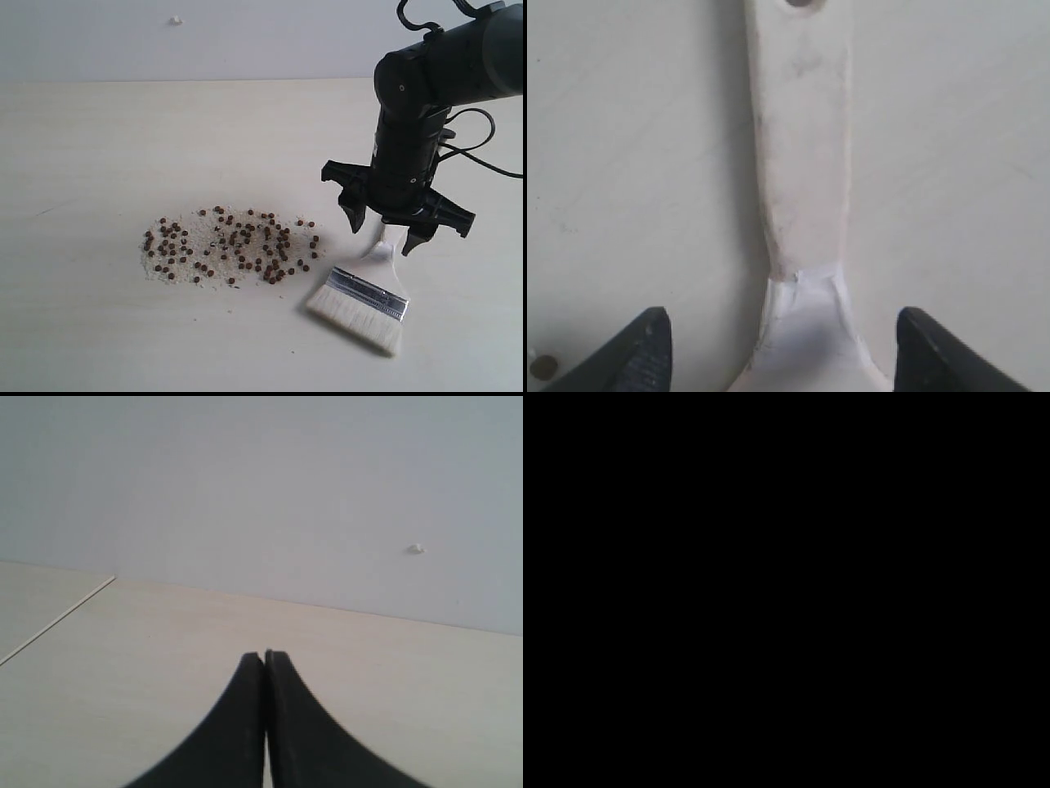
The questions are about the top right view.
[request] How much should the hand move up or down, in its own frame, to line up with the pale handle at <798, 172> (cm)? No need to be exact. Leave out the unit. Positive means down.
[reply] -4
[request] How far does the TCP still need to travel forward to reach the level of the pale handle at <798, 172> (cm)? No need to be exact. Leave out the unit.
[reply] 2
